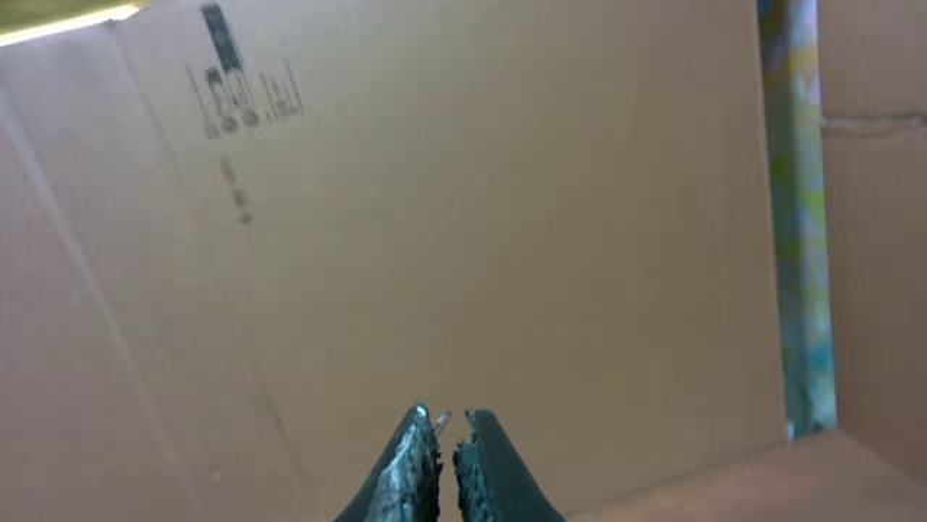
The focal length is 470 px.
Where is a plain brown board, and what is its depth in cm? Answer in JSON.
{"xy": [500, 255], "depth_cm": 57.1}
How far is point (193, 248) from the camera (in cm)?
52.9
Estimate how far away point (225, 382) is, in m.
0.563
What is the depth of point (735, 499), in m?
0.618
